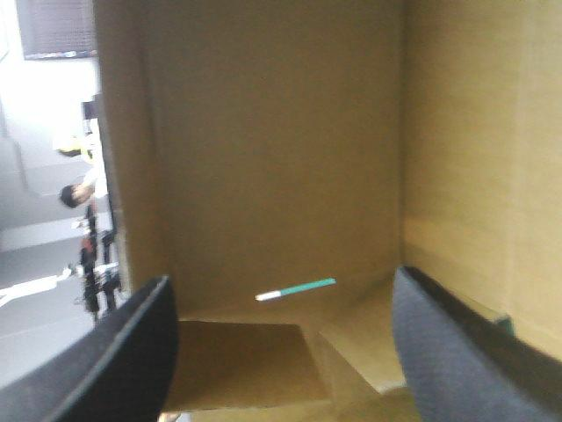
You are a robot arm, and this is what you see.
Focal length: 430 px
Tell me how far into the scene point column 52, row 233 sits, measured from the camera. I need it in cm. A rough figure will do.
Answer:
Approximately 399 cm.
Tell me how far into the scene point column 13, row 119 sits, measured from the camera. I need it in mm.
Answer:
About 3669 mm from the camera.
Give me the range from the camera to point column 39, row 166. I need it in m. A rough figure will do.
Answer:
Roughly 3.85 m.
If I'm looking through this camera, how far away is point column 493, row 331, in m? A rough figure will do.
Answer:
Somewhere near 0.08 m.
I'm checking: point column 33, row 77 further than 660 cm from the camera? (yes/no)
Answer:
No
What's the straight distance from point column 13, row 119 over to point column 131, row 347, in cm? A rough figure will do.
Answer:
Just about 424 cm.
